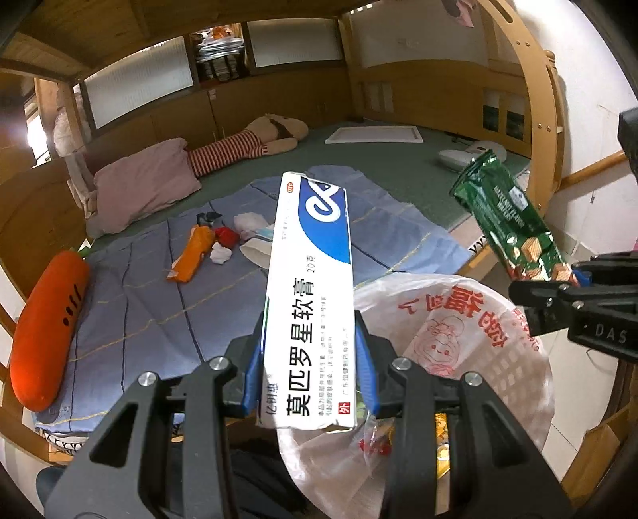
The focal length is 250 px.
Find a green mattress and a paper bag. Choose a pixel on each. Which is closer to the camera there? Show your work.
Green mattress: at (379, 160), depth ≈ 83.4 cm
Paper bag: at (259, 250), depth ≈ 42.3 cm
Depths: 42.3 < 83.4
Closer to the camera: paper bag
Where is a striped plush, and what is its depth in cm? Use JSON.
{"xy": [247, 144], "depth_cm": 113.0}
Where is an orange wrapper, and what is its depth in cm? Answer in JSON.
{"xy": [191, 254], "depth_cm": 48.2}
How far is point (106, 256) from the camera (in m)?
0.627
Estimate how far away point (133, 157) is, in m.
0.897
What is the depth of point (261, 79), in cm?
126.8
